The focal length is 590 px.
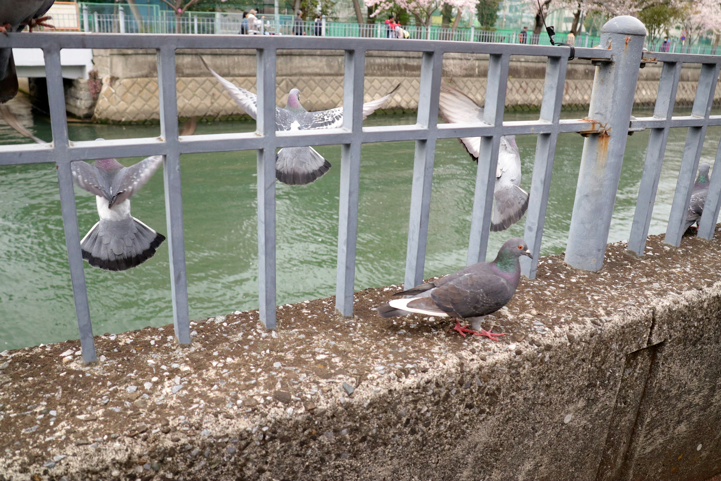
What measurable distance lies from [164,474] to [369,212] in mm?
5639

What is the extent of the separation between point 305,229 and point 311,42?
15.2 feet

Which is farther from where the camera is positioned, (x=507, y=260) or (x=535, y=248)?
(x=535, y=248)

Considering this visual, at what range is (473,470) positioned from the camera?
1.94 m

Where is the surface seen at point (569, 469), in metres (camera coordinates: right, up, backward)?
(0.79, -0.86, -2.23)

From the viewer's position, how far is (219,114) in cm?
1535

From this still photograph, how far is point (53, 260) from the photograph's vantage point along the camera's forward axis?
206 inches

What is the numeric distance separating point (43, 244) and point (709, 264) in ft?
17.9

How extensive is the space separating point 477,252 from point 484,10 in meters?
29.5

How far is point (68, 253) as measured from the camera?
1.55m

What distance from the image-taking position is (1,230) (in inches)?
237

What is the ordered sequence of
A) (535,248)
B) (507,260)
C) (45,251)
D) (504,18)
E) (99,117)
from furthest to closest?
(504,18), (99,117), (45,251), (535,248), (507,260)

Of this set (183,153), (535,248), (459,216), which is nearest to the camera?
(183,153)

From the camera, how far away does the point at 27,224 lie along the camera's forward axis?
6207 millimetres

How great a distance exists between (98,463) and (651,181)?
2399 mm

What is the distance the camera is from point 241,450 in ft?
5.00

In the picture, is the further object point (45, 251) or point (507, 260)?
point (45, 251)

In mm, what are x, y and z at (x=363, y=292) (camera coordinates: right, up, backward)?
(10, -206, -2361)

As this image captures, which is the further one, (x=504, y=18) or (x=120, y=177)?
(x=504, y=18)

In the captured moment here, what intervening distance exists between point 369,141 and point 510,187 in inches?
61.3

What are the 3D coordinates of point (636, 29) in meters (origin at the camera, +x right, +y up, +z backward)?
(1.06, 0.81, -2.26)

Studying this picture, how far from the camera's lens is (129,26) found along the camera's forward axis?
16.5 m

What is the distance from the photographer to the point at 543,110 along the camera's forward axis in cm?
228
